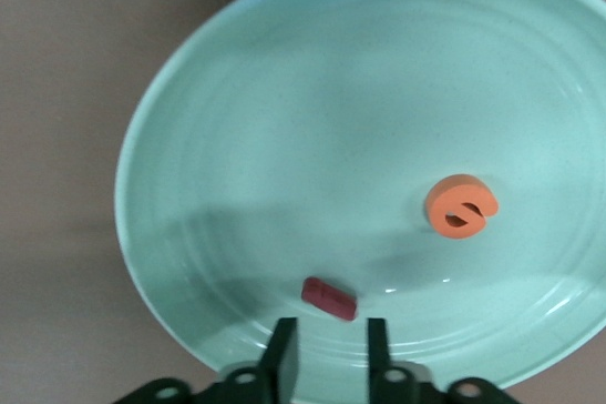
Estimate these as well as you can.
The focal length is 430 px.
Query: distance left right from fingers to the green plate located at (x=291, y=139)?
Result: About 13 mm left, I think.
